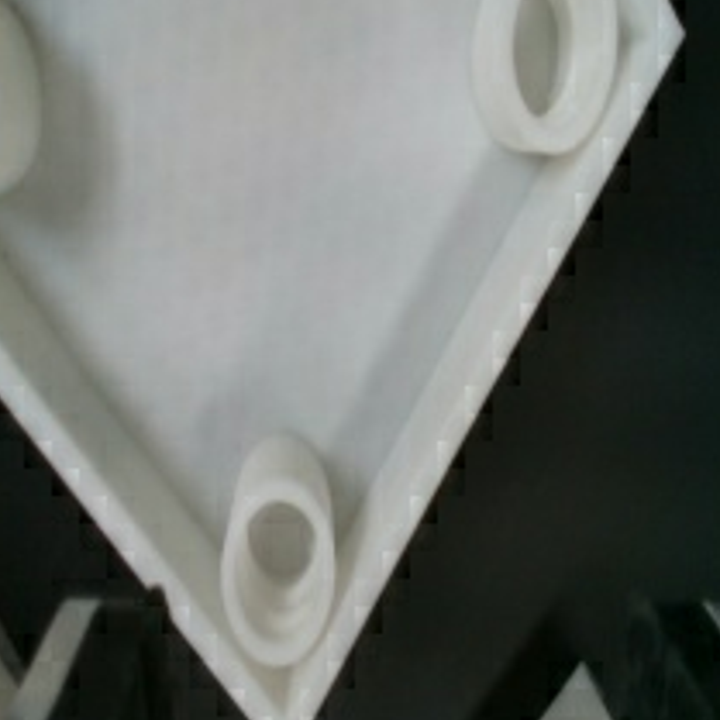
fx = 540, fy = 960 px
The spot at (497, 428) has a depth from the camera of 187 millimeters.
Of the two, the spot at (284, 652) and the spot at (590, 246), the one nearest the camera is the spot at (284, 652).
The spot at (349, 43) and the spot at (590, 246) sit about 89 millimeters from each other.
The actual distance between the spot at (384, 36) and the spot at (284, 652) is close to 107 millimeters.
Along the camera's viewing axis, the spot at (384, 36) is 163 millimeters out.
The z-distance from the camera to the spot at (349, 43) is 163 millimeters.
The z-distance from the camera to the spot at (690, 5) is 174 millimeters.
